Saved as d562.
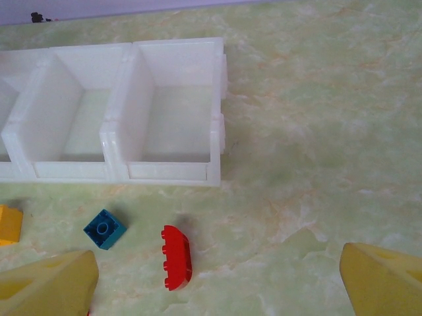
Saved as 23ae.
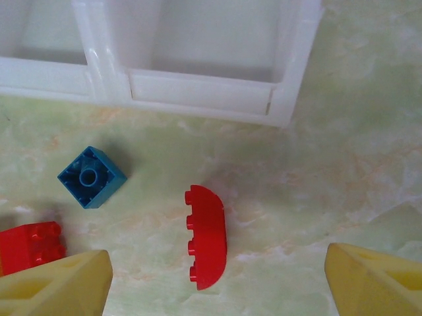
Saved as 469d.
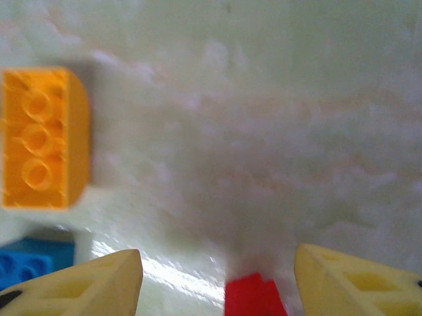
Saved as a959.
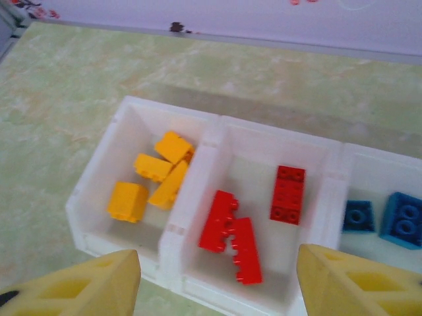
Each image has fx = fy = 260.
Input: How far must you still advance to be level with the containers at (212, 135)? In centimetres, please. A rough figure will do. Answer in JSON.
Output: {"estimate_cm": 18}
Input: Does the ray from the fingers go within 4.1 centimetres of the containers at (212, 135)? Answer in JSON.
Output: {"estimate": true}
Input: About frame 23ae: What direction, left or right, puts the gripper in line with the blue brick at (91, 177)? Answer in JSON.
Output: {"estimate": "left"}
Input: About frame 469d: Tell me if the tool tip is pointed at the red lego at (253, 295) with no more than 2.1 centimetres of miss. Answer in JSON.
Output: {"estimate": false}
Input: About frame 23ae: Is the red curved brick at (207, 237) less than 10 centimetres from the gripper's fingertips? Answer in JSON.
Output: {"estimate": true}
